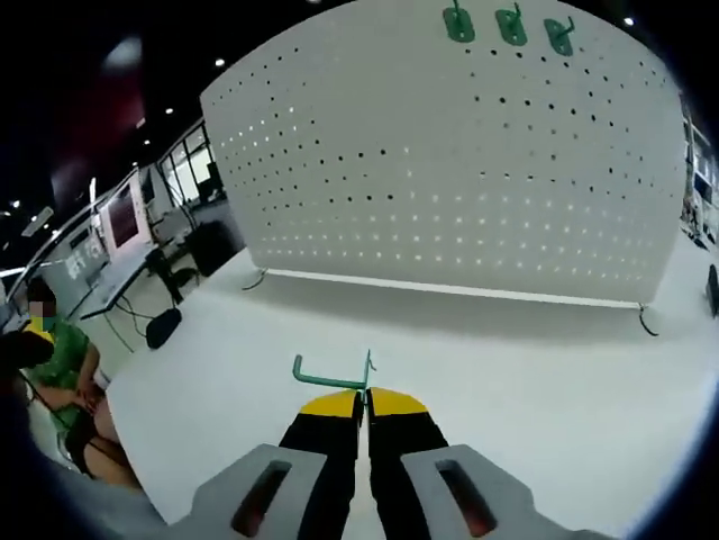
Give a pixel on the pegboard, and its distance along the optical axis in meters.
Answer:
(449, 169), 0.210 meters

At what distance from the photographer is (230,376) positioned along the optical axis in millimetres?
241

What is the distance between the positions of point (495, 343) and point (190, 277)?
10.957 feet

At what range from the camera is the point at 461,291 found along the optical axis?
0.293m

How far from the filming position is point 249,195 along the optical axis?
0.336 meters

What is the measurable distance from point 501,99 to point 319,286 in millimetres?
344

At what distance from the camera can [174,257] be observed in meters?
3.302

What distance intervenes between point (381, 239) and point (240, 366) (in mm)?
240

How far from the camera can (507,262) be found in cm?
24.2

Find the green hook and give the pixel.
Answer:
(330,383)

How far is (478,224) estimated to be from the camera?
0.233 m

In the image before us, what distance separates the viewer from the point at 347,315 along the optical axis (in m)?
0.300

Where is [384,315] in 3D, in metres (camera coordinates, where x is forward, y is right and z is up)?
(0.288, 0.026, -0.046)

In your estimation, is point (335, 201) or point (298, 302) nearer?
point (335, 201)

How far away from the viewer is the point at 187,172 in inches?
151.83

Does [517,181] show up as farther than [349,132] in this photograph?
No

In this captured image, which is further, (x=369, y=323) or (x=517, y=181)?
(x=369, y=323)

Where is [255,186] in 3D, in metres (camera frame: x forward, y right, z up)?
(0.319, -0.166, 0.141)

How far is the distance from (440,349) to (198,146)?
5.758 m
